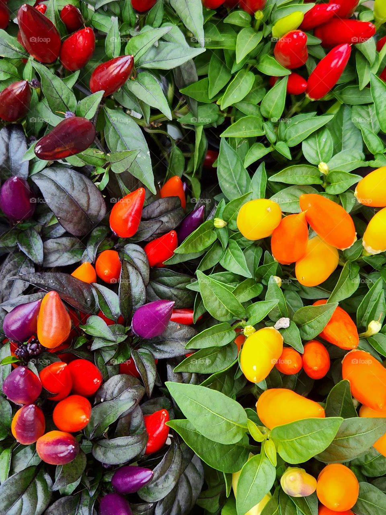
Query: So how far is the green leaf at x=210, y=412 from the purple pepper at x=152, y=318? Report lengths in centimetres.
Result: About 5.0 cm, straight-line.
Query: 17 cm: is the orange pepper at x=329, y=220 farther than that from the camera? Reply YES or NO.
Result: YES.
Query: how about the purple pepper at x=152, y=318, is it farther than 10 cm from the camera
Reply YES or NO.
Result: YES.
Query: distance camera the green leaf at x=210, y=412
Report lengths in centimetres.
Result: Around 27.0 cm.
Query: Give me the depth of the red pepper at x=66, y=139. Report lengths in centimetres.
Result: The red pepper at x=66, y=139 sits about 28.1 cm away.
Query: Please tell me the depth of the bright yellow teardrop pepper at x=261, y=354 as seen from the camera. Report lengths in centimetres.
Result: About 26.9 cm from the camera.
Query: How far off is the orange pepper at x=329, y=220 from the red pepper at x=66, y=139? Report lengths in centimetres.
Result: approx 12.1 cm
Query: How far away does the spot at x=209, y=66 sit from the point where this was shot? Report lengths in centimetres.
Result: Its depth is about 34.8 cm.
